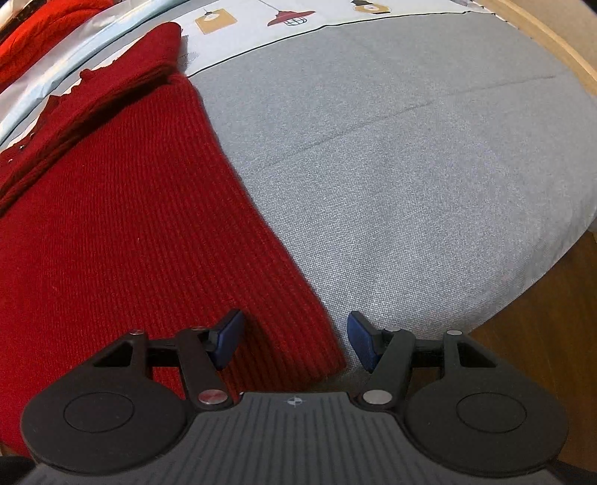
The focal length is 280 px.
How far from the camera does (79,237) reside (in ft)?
0.691

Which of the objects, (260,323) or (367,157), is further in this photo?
(367,157)

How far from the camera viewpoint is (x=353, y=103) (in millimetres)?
227

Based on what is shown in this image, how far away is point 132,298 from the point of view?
0.181 meters

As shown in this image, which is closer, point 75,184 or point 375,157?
point 375,157

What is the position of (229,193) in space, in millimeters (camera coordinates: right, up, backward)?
(-50, 43, -204)

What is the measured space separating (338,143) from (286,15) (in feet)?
1.002

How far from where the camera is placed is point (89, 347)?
170 millimetres

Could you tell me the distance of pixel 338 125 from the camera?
0.219 metres

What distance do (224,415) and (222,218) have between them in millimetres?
160

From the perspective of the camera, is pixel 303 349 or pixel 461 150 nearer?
pixel 303 349

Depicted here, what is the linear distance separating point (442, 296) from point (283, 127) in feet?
0.604

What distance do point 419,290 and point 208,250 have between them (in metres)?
0.142

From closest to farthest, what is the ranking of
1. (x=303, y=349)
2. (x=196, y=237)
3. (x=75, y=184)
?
(x=303, y=349)
(x=196, y=237)
(x=75, y=184)

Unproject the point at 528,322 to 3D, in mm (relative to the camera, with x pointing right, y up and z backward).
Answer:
(167, -52, -145)

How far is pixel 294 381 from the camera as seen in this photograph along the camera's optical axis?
151 mm

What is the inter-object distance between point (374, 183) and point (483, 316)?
4.77 inches

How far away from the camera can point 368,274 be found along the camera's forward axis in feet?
0.562

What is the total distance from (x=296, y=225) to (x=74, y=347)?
0.212 m

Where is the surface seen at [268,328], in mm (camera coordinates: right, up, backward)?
(-17, -46, -163)

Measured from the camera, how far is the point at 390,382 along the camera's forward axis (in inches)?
2.48

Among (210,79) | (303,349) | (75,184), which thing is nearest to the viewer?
(303,349)

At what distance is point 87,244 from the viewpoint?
206 mm
